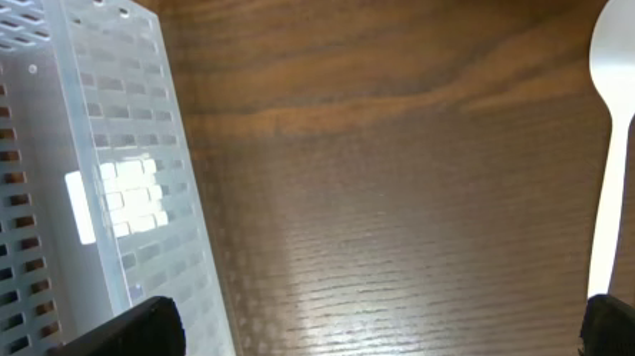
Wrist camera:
[request] Gripper needs to go left or right to reach the spoon at (629, 30)?
[reply] Right
[request] How far to the side of the end effector does the perforated bin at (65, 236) lie?
[reply] Left by 194 millimetres
[request] Determine, in the wrist camera frame, whether the TCP must shift up or down to point straight at the spoon at (629, 30).
[reply] Up
[request] How much further along its pointing direction must the tool tip go to reach the level of the spoon at (629, 30)?
[reply] Around 169 millimetres
[request] Along the direction of approach, how far does the perforated bin lie ahead of the tips?
[reply] Around 169 millimetres
